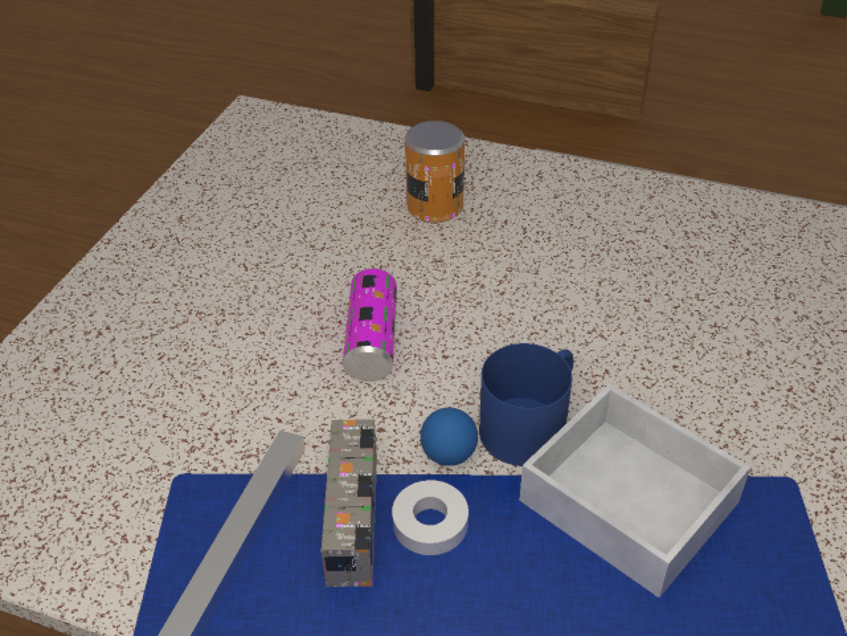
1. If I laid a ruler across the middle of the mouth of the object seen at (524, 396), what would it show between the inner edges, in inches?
3.3
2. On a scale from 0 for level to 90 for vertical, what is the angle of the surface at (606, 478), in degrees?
0
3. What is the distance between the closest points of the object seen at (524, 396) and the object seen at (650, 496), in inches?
0.3
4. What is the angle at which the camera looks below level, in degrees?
43
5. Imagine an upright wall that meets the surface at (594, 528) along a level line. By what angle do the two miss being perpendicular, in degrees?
90
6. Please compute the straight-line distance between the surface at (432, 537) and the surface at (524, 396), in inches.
8.2
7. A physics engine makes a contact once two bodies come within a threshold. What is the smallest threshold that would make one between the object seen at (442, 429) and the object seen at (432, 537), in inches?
0.8
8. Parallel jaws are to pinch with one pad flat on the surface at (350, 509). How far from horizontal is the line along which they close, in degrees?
90
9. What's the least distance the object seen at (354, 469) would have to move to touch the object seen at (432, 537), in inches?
0.7
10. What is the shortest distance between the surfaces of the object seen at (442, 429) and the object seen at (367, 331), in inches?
3.5
